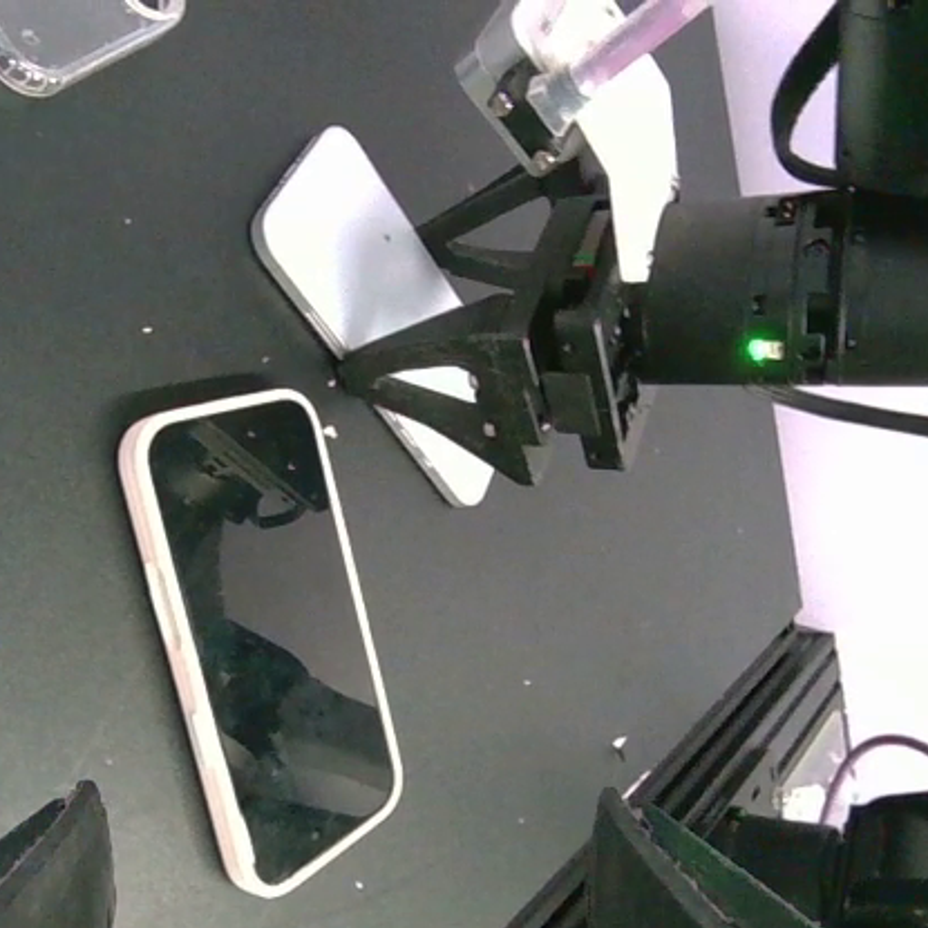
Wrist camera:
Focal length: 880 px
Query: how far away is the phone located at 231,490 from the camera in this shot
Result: Around 26.6 centimetres
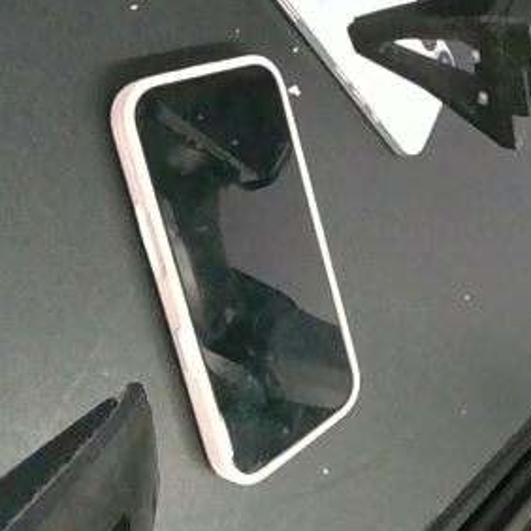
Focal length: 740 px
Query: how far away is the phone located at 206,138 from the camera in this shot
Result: Around 26.4 centimetres
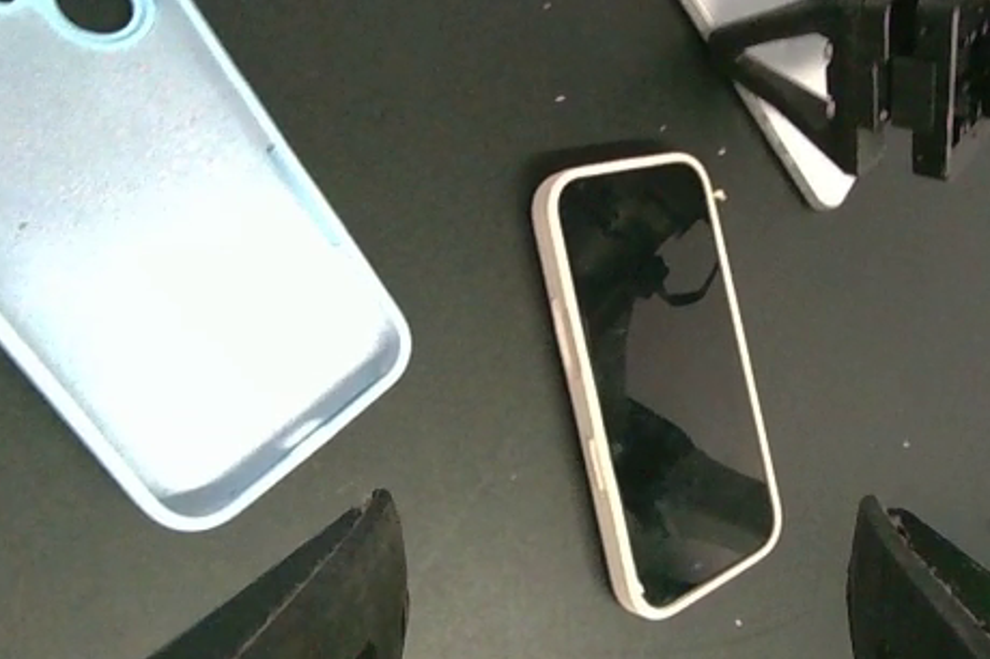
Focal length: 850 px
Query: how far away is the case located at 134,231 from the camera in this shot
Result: Around 19.8 centimetres
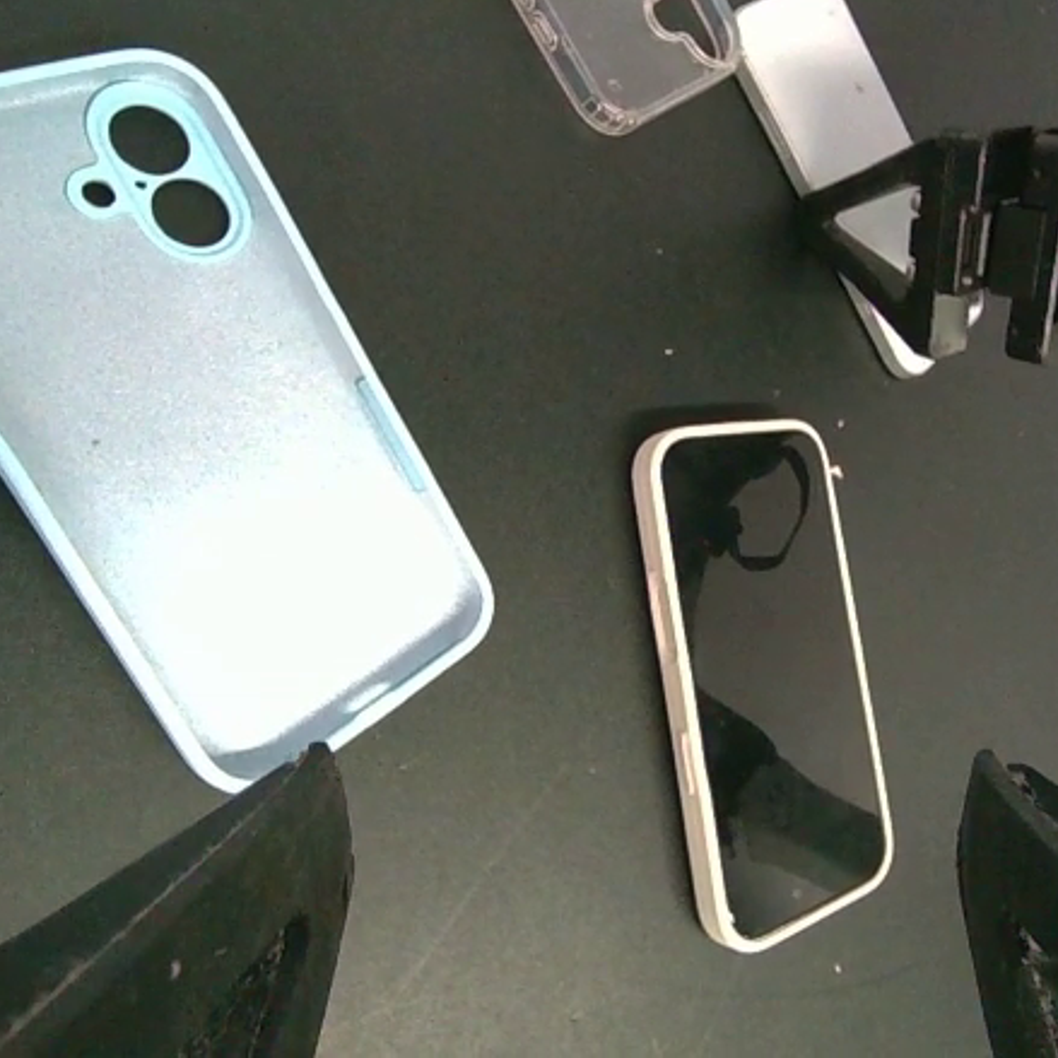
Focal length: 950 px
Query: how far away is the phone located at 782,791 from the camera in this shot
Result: Around 28.0 centimetres
